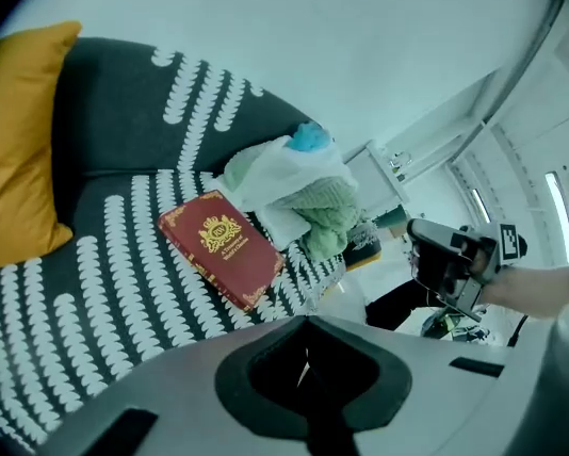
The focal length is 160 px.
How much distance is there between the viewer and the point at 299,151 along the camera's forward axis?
0.511 meters

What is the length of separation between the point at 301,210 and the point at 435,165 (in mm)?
4166

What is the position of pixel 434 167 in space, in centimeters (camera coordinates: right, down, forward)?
(342.9, -149.3, 272.2)

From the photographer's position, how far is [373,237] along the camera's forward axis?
0.660 m

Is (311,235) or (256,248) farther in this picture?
(311,235)

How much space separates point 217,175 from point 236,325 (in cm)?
44.6

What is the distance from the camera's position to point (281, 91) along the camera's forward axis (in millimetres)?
422

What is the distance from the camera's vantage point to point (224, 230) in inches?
14.20

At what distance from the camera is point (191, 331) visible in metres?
0.259

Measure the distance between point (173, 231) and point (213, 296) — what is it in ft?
0.521

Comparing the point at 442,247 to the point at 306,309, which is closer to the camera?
the point at 442,247

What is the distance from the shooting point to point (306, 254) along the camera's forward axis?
55.7 centimetres

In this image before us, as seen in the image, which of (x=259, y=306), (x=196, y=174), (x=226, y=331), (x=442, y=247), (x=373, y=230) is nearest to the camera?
(x=442, y=247)

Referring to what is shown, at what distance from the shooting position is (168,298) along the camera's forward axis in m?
0.265

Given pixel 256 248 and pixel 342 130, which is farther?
pixel 342 130

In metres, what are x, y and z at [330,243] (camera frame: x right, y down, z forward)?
(0.159, 0.053, 0.535)

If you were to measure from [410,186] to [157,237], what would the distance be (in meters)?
4.962

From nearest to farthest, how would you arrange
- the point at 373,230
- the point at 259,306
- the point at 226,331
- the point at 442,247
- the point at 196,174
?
1. the point at 442,247
2. the point at 226,331
3. the point at 259,306
4. the point at 196,174
5. the point at 373,230

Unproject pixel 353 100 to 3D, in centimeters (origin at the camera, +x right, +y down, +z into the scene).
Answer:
(27.4, -54.8, 54.8)

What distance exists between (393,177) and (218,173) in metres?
0.974

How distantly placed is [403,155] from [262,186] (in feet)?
4.465

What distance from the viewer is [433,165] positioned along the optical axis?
2578mm

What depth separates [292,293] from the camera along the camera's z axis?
454mm
